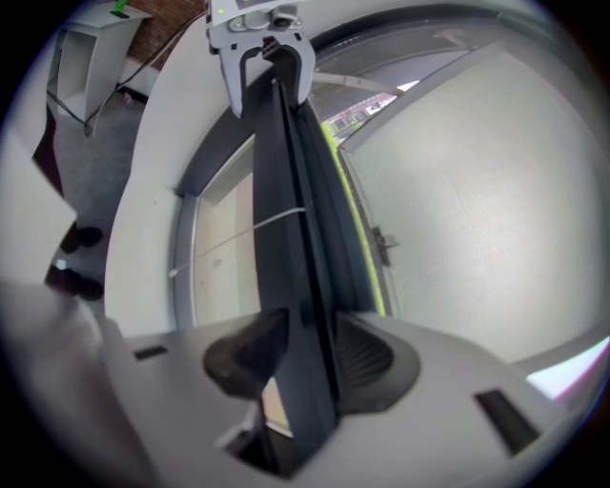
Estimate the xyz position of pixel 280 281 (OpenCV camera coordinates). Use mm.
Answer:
(-27, 43, 144)

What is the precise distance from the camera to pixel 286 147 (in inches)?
5.98

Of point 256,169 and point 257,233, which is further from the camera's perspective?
point 256,169

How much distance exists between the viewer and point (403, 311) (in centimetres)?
32.9

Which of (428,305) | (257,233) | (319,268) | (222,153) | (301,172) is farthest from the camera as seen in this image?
(222,153)

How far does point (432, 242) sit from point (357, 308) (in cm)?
33.4

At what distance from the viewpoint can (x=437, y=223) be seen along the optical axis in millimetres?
283

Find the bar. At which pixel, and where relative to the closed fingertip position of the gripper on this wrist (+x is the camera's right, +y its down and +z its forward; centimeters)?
(285, 220), offset (-1.4, -7.2, 3.2)

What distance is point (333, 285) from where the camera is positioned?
120 mm

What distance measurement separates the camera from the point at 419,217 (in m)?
0.32

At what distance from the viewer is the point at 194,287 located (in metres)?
0.55

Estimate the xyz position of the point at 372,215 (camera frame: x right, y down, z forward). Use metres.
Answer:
(0.195, -0.073, 0.406)

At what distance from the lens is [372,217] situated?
402 mm

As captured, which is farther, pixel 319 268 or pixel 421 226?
pixel 421 226

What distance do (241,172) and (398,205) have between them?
65.3cm

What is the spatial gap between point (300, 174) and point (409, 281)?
0.38 metres

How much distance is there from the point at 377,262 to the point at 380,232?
0.09 m

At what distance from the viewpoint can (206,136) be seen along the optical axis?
0.39m
